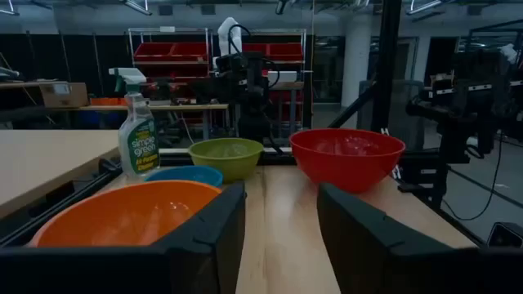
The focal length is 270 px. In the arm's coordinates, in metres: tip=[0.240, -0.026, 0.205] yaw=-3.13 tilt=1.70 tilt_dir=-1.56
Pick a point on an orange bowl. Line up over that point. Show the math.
Orange bowl: pixel (127, 216)
Spot straight below the gripper: below the picture
Error right in the picture ≈ -0.220 m
Error up in the picture ≈ 0.275 m
Picture right, in the arm's axes = (cos(yaw), sin(yaw)) = (cos(-3.13), sin(-3.13)) = (-1.000, -0.012)
Picture up, in the arm's axes = (-sin(yaw), cos(yaw)) = (0.012, -1.000)
Move = error right · picture right + error up · picture up = -0.220 · (-1.000, -0.012) + 0.275 · (0.012, -1.000) = (0.223, -0.272) m
Target = tip + move = (0.240, -0.026) + (0.223, -0.272) = (0.463, -0.298) m
Length of the move = √(0.223² + (-0.272)²) = 0.352 m
Lined up before moving (within 0.02 m)? 0.352 ≥ 0.02, so no
